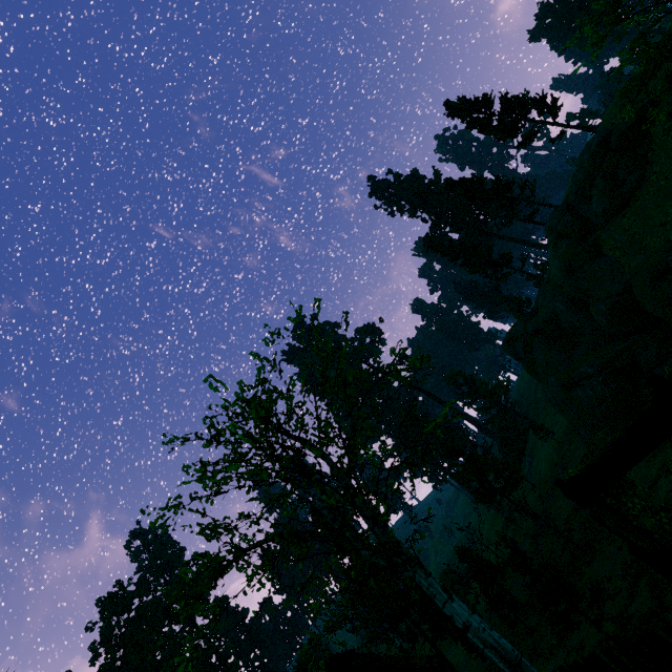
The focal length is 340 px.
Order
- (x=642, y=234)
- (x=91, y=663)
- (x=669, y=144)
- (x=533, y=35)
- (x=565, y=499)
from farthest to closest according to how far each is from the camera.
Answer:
(x=533, y=35) > (x=91, y=663) > (x=565, y=499) > (x=642, y=234) > (x=669, y=144)

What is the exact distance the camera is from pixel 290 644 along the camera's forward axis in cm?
7569

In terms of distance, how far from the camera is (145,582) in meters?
67.2

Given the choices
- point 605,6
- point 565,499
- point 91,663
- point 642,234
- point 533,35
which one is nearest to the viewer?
point 605,6

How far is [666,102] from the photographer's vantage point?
76.0 feet

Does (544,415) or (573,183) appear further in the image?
(544,415)

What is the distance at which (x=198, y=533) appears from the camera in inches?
391

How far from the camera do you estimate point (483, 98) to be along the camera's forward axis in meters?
35.5

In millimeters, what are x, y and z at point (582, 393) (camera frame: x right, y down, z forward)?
(17462, 4058, 23828)

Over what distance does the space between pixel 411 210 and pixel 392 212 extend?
24.5ft

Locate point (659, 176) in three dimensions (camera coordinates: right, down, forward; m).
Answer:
(23.03, -11.31, 23.89)

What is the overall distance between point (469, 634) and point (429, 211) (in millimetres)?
66821

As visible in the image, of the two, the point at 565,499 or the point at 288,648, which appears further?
the point at 288,648

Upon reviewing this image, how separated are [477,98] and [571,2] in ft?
196

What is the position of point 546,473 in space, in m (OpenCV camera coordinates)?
(23.77, 15.47, 37.94)

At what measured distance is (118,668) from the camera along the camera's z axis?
176 feet

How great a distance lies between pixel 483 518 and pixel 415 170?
71.3 m

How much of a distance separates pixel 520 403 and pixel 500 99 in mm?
55793

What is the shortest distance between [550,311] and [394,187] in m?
45.7

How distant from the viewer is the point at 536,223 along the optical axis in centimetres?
5538

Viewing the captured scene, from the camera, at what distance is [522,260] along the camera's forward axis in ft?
142

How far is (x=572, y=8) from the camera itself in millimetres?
67438

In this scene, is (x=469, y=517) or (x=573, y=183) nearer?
(x=573, y=183)
